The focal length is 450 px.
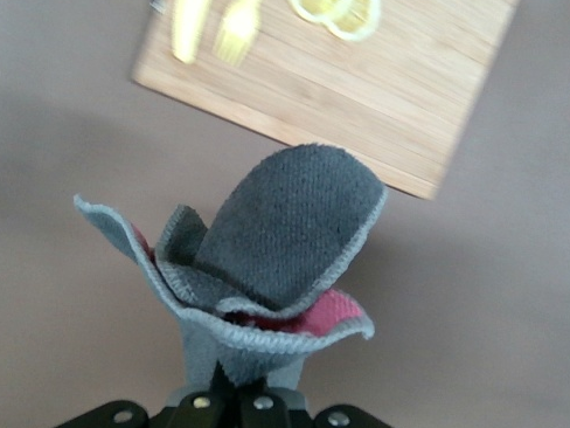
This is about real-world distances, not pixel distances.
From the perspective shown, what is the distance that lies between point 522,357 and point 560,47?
15.51 inches

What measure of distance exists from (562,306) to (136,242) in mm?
637

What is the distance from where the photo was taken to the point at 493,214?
0.55 m

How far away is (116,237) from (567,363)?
2.262 feet

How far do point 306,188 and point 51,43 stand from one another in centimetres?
34.6

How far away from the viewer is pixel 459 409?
60.3 cm

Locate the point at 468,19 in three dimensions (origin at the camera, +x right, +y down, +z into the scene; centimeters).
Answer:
(19.3, -20.4, 47.7)

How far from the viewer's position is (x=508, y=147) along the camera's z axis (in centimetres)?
53.5

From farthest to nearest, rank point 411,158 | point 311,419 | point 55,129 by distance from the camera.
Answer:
point 411,158, point 55,129, point 311,419

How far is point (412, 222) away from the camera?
0.52 meters

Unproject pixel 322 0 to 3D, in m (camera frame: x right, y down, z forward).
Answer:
(0.035, -0.200, 0.425)

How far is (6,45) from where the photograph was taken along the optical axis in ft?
1.23

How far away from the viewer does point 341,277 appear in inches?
20.14

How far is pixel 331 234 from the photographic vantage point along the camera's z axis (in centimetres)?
14.6

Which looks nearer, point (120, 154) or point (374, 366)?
point (120, 154)

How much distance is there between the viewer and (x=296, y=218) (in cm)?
14.7

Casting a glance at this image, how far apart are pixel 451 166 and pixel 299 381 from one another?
0.30 meters

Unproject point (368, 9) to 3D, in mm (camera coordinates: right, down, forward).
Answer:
(81, -198, 441)

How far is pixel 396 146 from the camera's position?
0.49m

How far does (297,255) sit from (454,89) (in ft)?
1.36

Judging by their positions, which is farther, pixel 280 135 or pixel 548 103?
pixel 548 103

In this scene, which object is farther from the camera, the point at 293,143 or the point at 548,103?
the point at 548,103

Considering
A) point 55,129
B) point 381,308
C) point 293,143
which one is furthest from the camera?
point 381,308
